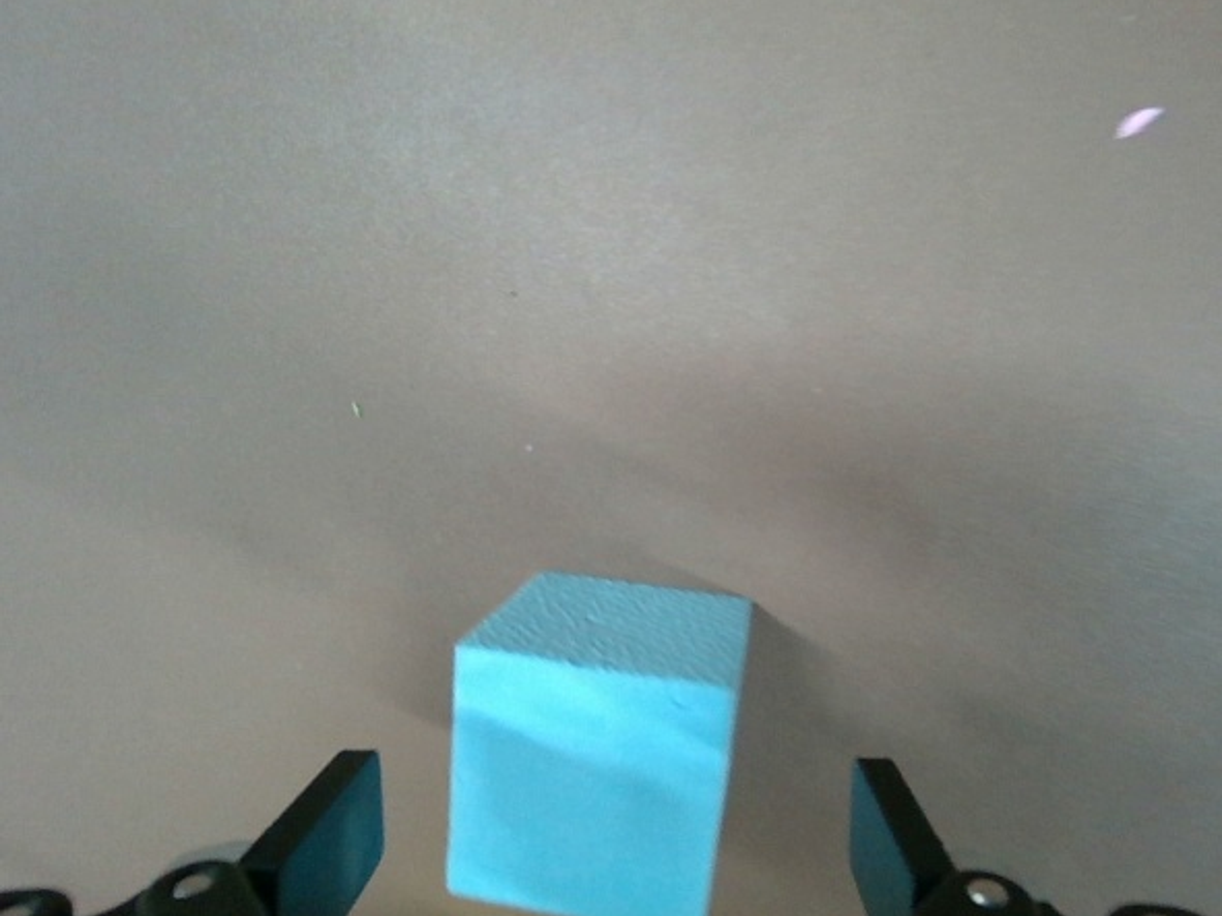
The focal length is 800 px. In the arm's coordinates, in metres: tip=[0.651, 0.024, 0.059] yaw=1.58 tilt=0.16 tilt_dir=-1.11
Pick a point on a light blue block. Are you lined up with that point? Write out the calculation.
Light blue block: at (594, 685)
Going straight down, the gripper lands at: (618, 798)
Gap right in the image ≈ -0.005 m
Gap up in the image ≈ 0.024 m
Image right, in the arm's axes = (cos(yaw), sin(yaw)) = (cos(1.58), sin(1.58)) = (-0.009, 1.000)
Image up, in the arm's axes = (-sin(yaw), cos(yaw)) = (-1.000, -0.009)
Move = gap right × image right + gap up × image up = -0.005 × (-0.009, 1.000) + 0.024 × (-1.000, -0.009) = (-0.024, -0.005) m
Target = tip + move = (0.651, 0.024) + (-0.024, -0.005) = (0.627, 0.019) m
Distance to move = √((-0.024)² + (-0.005)²) = 0.025 m
Lined up (within 0.02 m)? 0.025 ≥ 0.02, so no
